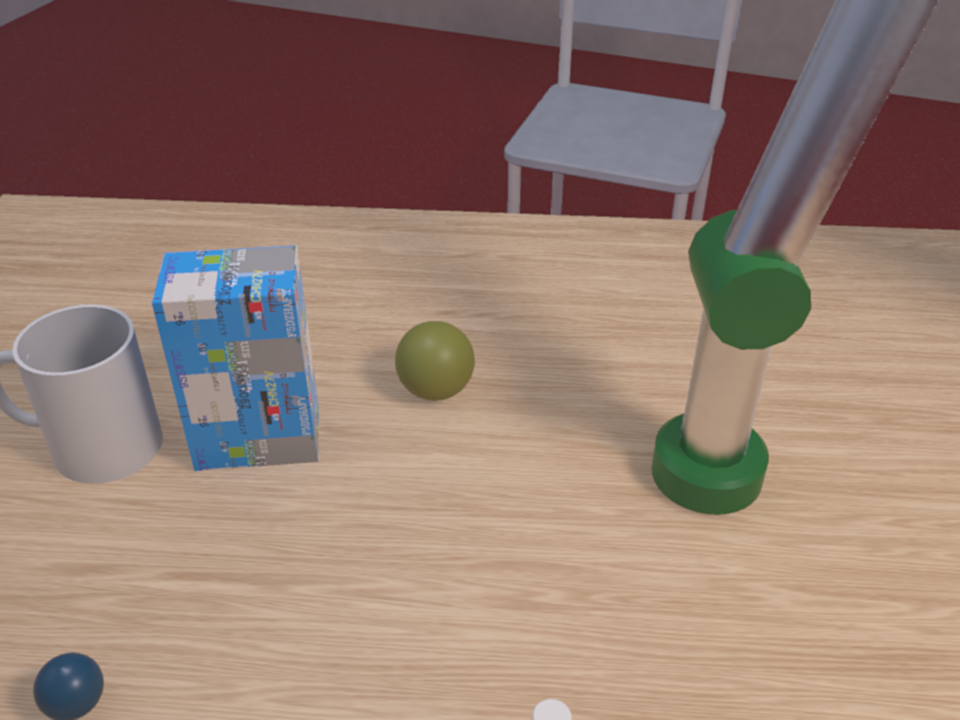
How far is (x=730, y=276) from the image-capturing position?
0.609 metres

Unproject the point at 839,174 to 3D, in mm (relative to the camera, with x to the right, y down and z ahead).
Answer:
(210, -109, 577)

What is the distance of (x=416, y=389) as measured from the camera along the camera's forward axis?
0.803 metres

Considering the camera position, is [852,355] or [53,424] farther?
[852,355]

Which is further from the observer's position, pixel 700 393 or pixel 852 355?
pixel 852 355

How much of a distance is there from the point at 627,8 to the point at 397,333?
1.670 meters

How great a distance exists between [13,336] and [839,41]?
73.7cm

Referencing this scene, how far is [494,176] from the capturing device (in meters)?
3.060

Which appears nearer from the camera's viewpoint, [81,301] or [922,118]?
[81,301]

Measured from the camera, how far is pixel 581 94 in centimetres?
243.7

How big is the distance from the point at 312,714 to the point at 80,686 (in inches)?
5.42

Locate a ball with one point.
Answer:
[434,360]

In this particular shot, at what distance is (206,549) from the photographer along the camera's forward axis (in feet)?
2.322

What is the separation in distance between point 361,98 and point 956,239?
9.028 feet

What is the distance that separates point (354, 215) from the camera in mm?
1069

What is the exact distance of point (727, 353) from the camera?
0.659m

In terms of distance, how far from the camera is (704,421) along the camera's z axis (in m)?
0.702

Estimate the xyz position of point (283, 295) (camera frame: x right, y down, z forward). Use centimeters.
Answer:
(-13.4, -4.4, 67.4)
